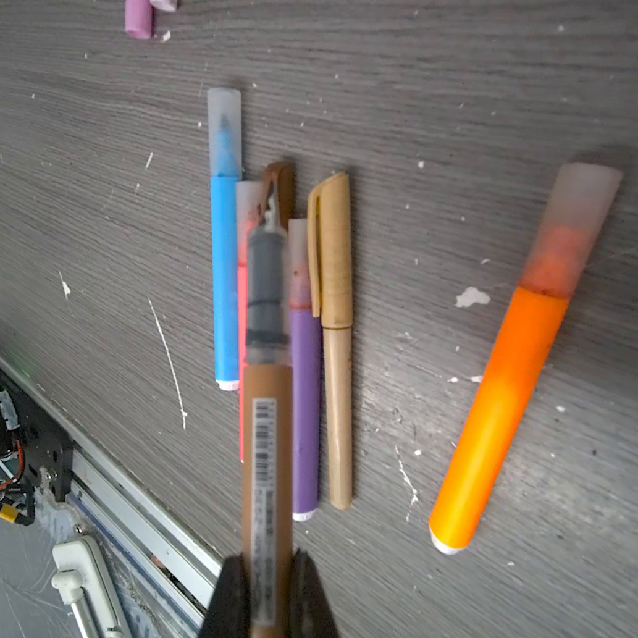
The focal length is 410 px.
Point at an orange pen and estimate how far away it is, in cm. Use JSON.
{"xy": [579, 197], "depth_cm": 11.8}
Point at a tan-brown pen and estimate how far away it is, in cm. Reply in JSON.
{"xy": [275, 493], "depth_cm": 7.5}
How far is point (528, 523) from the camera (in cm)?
15.2
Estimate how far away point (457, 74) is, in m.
0.142
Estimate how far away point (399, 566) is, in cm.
18.8
